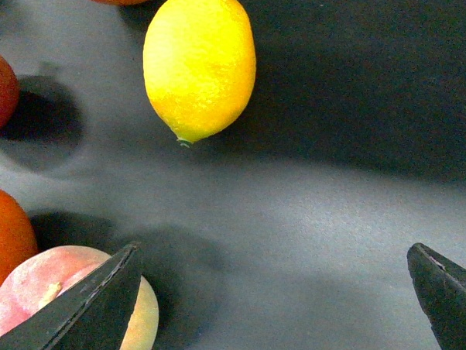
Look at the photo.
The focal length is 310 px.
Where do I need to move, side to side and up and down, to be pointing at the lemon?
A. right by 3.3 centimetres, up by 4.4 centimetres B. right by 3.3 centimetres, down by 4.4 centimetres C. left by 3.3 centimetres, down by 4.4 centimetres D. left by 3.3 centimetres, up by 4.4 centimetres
D.
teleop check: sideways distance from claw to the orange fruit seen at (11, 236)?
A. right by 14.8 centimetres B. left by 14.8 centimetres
B.
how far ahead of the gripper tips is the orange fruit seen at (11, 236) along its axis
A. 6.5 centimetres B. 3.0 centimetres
A.
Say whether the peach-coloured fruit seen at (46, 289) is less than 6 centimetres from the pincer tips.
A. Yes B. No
B.
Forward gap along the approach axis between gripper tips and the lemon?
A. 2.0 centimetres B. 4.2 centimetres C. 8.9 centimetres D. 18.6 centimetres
C.
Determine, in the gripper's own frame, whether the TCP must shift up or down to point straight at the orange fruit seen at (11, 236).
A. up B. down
B.
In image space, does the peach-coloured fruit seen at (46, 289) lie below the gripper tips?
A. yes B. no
A.
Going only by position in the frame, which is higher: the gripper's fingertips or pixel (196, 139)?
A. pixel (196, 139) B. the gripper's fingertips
A.
